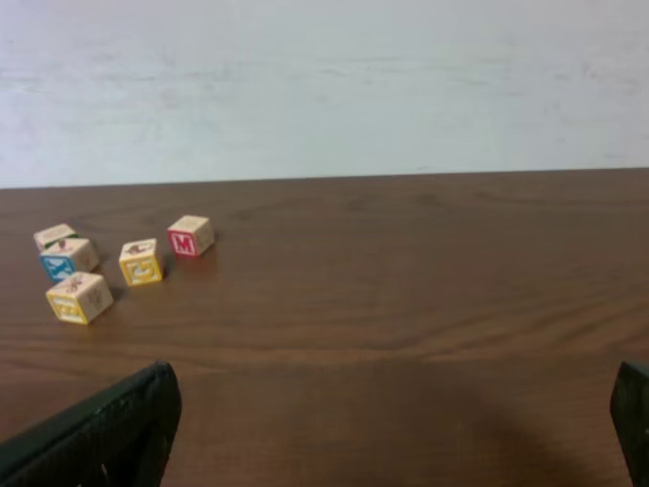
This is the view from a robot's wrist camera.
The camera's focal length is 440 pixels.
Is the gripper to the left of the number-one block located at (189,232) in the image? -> nope
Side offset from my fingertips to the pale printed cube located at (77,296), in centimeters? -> left 24.7 centimeters
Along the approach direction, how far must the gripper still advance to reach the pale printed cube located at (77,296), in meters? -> about 0.221 meters
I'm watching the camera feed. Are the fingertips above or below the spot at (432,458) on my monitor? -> above
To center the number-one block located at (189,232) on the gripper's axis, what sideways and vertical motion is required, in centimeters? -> left 19.6 centimeters, down 9.8 centimeters
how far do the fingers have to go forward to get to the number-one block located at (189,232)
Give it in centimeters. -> about 32.0 centimeters
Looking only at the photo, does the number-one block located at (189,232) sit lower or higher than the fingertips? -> higher
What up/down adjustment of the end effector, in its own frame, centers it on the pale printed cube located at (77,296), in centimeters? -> down 11.1 centimeters
